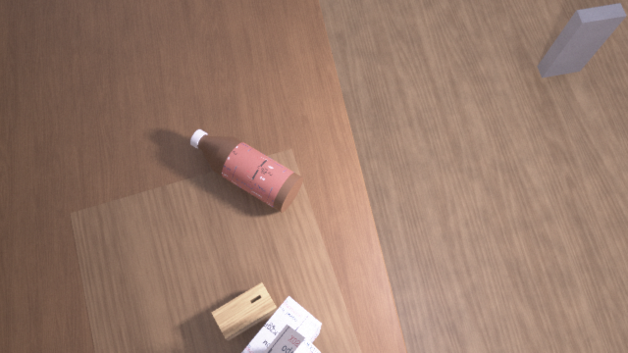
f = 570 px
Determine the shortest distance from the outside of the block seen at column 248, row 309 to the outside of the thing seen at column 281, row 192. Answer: About 11.6 cm
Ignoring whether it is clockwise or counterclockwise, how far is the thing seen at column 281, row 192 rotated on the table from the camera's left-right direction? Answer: About 32 degrees
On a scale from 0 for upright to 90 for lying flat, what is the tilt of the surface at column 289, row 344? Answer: About 46 degrees
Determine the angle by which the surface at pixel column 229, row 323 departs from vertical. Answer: About 90 degrees
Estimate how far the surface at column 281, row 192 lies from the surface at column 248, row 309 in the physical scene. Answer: About 18.2 cm
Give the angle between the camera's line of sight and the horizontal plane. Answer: About 68 degrees
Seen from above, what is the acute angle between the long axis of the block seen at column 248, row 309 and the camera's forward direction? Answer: About 56 degrees
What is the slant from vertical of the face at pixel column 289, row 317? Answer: About 90 degrees
